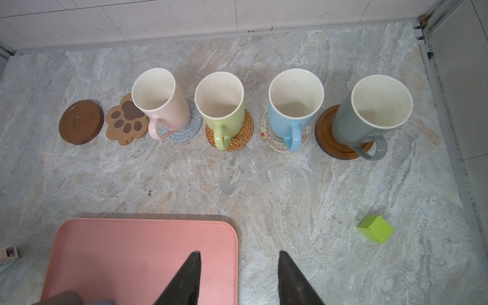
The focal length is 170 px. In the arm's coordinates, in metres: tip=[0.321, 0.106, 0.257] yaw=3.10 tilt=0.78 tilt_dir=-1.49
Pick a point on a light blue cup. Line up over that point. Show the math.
Light blue cup: pixel (288, 94)
Where the gripper would land: (252, 232)
Error right in the image ≈ 0.074 m
Error up in the image ≈ 0.224 m
Image right, in the arm's axes = (cos(yaw), sin(yaw)) = (cos(3.10), sin(3.10)) = (-0.999, 0.042)
Image up, in the arm's axes = (-sin(yaw), cos(yaw)) = (-0.042, -0.999)
Move = error right × image right + error up × image up = 0.074 × (-0.999, 0.042) + 0.224 × (-0.042, -0.999) = (-0.083, -0.221) m
Goal = tip + move = (0.321, 0.106) + (-0.083, -0.221) = (0.238, -0.115) m
Length of the move = √((-0.083)² + (-0.221)²) = 0.236 m
Lined up before the move (within 0.02 m)? 0.236 ≥ 0.02, so no
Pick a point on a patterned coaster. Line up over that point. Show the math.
Patterned coaster: pixel (277, 143)
Where the gripper would land: (252, 232)
Error right in the image ≈ 0.055 m
Error up in the image ≈ 0.162 m
Image right, in the arm's axes = (cos(yaw), sin(yaw)) = (cos(3.10), sin(3.10)) = (-0.999, 0.042)
Image up, in the arm's axes = (-sin(yaw), cos(yaw)) = (-0.042, -0.999)
Move = error right × image right + error up × image up = 0.055 × (-0.999, 0.042) + 0.162 × (-0.042, -0.999) = (-0.062, -0.160) m
Goal = tip + move = (0.321, 0.106) + (-0.062, -0.160) = (0.259, -0.054) m
Length of the move = √((-0.062)² + (-0.160)²) = 0.172 m
Lined up before the move (within 0.02 m)? 0.172 ≥ 0.02, so no
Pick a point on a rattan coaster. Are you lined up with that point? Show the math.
Rattan coaster: pixel (241, 139)
Where the gripper would land: (252, 232)
Error right in the image ≈ -0.019 m
Error up in the image ≈ 0.174 m
Image right, in the arm's axes = (cos(yaw), sin(yaw)) = (cos(3.10), sin(3.10)) = (-0.999, 0.042)
Image up, in the arm's axes = (-sin(yaw), cos(yaw)) = (-0.042, -0.999)
Move = error right × image right + error up × image up = -0.019 × (-0.999, 0.042) + 0.174 × (-0.042, -0.999) = (0.012, -0.175) m
Goal = tip + move = (0.321, 0.106) + (0.012, -0.175) = (0.333, -0.069) m
Length of the move = √(0.012² + (-0.175)²) = 0.175 m
Lined up (within 0.02 m)? 0.175 ≥ 0.02, so no
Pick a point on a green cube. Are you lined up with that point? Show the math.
Green cube: pixel (375, 228)
Where the gripper would land: (252, 232)
Error right in the image ≈ 0.202 m
Error up in the image ≈ 0.009 m
Image right, in the arm's axes = (cos(yaw), sin(yaw)) = (cos(3.10), sin(3.10)) = (-0.999, 0.042)
Image up, in the arm's axes = (-sin(yaw), cos(yaw)) = (-0.042, -0.999)
Move = error right × image right + error up × image up = 0.202 × (-0.999, 0.042) + 0.009 × (-0.042, -0.999) = (-0.202, -0.001) m
Goal = tip + move = (0.321, 0.106) + (-0.202, -0.001) = (0.119, 0.105) m
Length of the move = √((-0.202)² + (-0.001)²) = 0.202 m
Lined up (within 0.02 m)? 0.202 ≥ 0.02, so no
